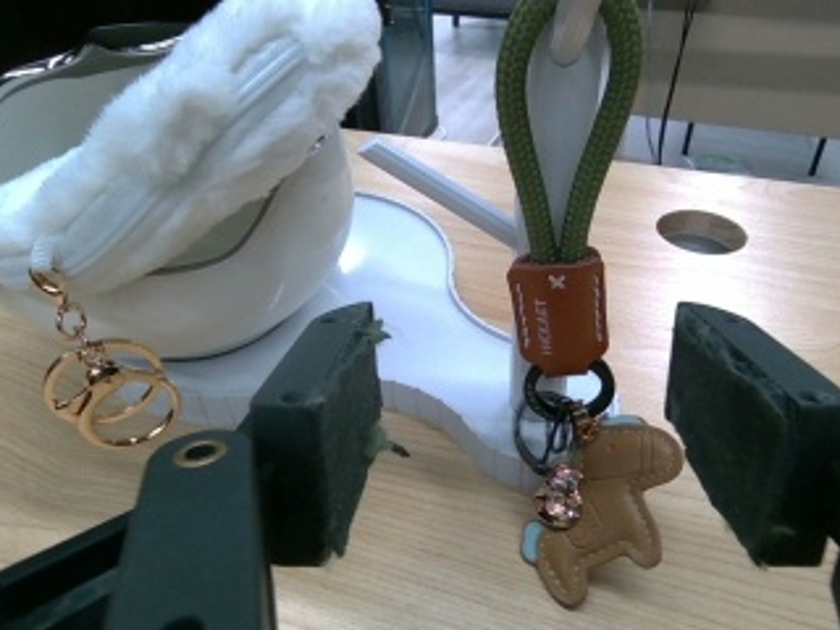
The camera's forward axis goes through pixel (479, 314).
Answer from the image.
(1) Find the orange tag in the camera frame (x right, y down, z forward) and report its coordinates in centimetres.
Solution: (2.1, -0.2, 14.6)
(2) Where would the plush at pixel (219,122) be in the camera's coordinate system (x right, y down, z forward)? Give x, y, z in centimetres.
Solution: (-5.9, -4.4, 13.0)
